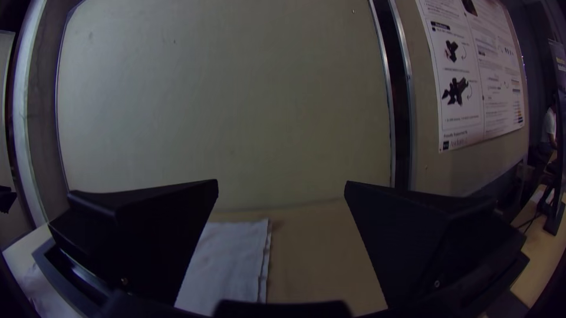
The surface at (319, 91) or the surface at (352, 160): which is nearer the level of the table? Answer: surface at (352, 160)
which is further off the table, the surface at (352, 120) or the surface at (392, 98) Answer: surface at (392, 98)
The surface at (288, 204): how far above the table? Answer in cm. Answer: 0.0
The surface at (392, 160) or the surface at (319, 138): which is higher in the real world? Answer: surface at (319, 138)
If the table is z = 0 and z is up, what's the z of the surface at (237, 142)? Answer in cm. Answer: 20.6
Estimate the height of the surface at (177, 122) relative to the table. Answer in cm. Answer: 28.5
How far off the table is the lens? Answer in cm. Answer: 27.9
